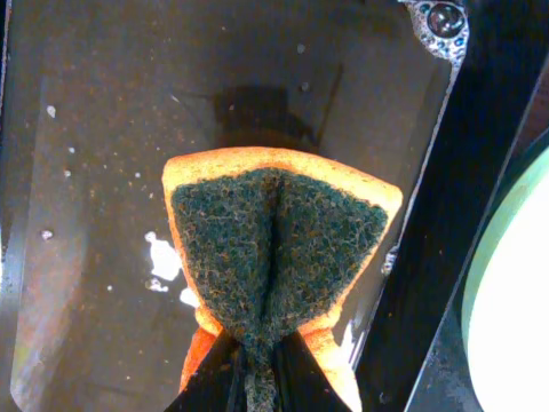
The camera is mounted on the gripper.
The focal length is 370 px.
Question: In terms of distance from the camera, by what margin does the spot at 407,111 exceed the spot at 293,175, in m? Tell me briefly.
Answer: About 0.063 m further away.

Question: Can you tell how far the spot at 96,124 is from the camera, in m? Tell me briefly.
Answer: About 0.144 m from the camera.

Question: Which lies at a shorter distance from the camera: the spot at 533,155 or the spot at 273,323? Answer in a sentence.
Answer: The closer one is the spot at 273,323.

Question: Judge whether the spot at 356,166 lies more than 0.2 m away from the camera. True or false?
Answer: false

Question: How far is the spot at 95,390 from me, looking through this camera, in m? Tell me briefly.
Answer: About 0.175 m.

Question: How distant is the spot at 95,390 from the spot at 293,175, in m? Tell me briefly.
Answer: roughly 0.159 m

